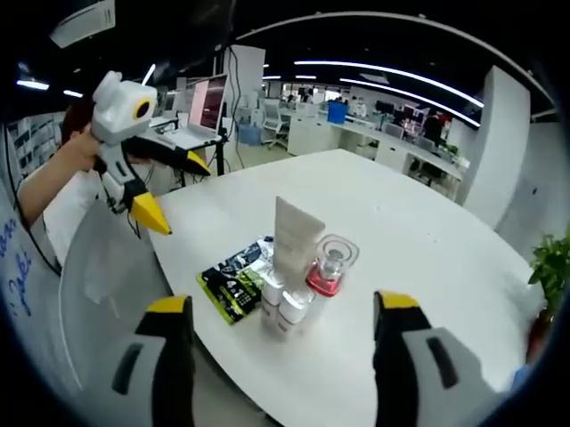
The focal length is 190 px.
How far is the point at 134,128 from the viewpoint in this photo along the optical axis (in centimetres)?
15.1

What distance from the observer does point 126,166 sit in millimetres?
136

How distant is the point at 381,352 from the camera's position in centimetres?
5.9

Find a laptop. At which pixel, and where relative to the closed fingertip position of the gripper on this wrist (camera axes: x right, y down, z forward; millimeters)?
(207,105), offset (-310, -473, 471)

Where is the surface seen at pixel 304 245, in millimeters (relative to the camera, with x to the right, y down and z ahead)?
(19, 32, 176)

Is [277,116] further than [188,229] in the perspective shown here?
Yes

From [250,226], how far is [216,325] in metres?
0.244

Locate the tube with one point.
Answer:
(296, 233)

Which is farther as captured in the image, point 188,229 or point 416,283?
point 188,229

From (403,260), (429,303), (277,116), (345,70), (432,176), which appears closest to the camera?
(429,303)

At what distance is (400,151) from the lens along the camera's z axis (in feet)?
6.149

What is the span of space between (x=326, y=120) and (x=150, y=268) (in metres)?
2.940

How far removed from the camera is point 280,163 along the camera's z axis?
2.614 ft

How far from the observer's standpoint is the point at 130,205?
0.125m

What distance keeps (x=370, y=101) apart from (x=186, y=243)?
5353 mm

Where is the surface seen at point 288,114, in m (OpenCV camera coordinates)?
(0.076, -1.685, 2.901)

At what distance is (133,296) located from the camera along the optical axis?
230 millimetres

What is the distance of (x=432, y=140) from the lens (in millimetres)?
2606

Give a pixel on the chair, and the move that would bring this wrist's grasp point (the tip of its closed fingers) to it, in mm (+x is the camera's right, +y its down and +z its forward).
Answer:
[275, 124], offset (-159, -1682, 3046)

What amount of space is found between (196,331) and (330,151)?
109.7 cm
